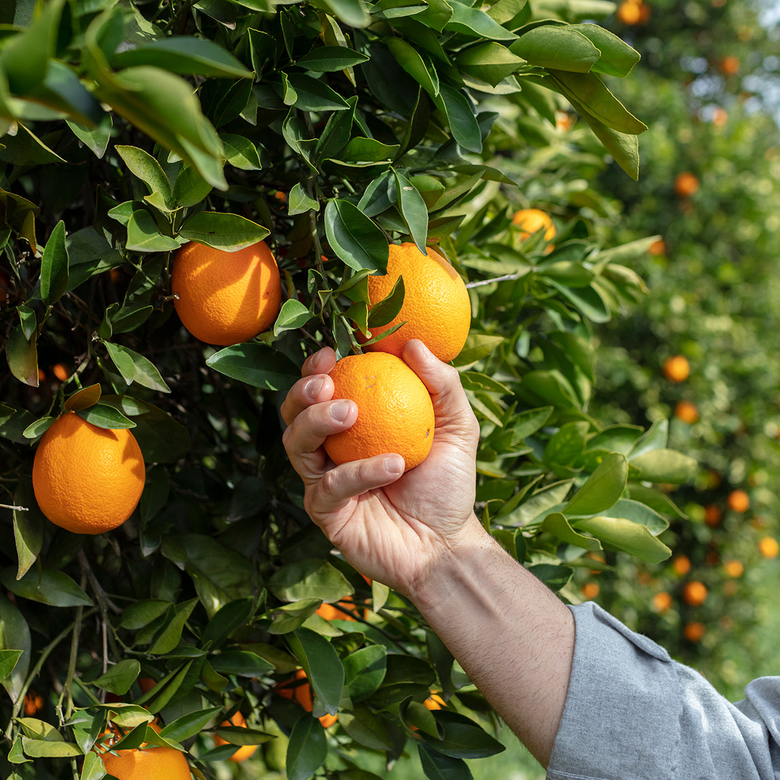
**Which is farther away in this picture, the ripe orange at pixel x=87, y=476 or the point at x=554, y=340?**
the point at x=554, y=340

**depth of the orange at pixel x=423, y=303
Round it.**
29 inches

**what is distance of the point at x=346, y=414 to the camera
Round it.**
28 inches

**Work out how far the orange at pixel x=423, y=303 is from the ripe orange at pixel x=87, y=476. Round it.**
10 inches

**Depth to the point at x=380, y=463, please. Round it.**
29 inches

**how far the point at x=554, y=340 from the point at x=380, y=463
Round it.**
16 inches

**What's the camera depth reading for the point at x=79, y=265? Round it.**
29 inches

